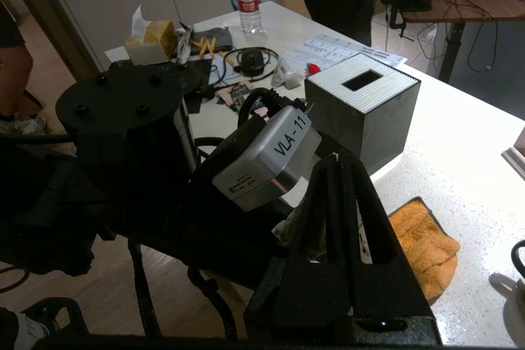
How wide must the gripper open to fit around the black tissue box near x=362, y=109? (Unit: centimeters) About 18.9 cm across.
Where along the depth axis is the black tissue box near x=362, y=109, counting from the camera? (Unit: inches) Approximately 17.8 in.
